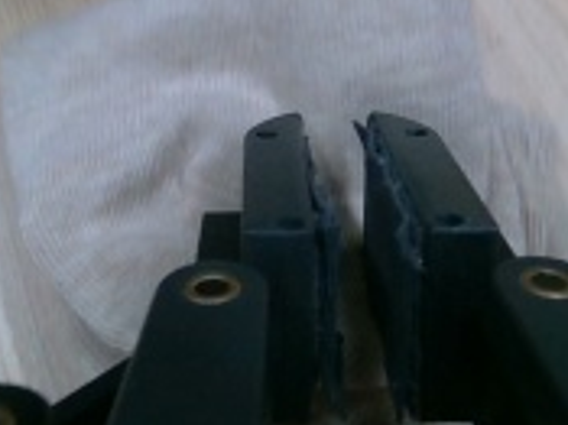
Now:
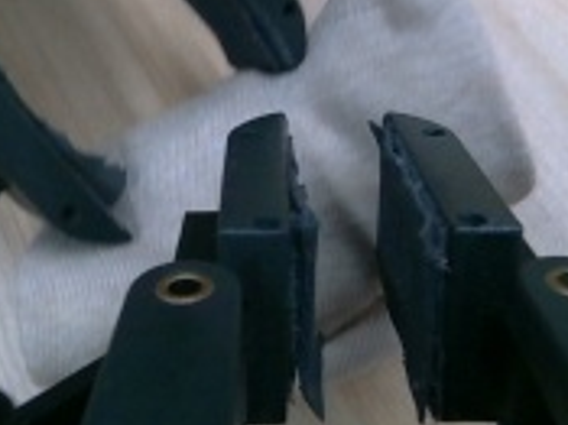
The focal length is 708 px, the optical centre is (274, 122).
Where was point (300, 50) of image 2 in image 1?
moved
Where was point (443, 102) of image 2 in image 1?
moved
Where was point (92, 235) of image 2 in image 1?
moved
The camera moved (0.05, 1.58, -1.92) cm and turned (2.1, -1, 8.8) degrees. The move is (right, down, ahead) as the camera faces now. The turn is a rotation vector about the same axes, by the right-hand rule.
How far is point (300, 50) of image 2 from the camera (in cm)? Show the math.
In image 1: it moved, so can't triangulate
Depth by eye ≈ 12.7 cm
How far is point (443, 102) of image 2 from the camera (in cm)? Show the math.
In image 1: it moved, so can't triangulate
Depth by eye ≈ 9.6 cm
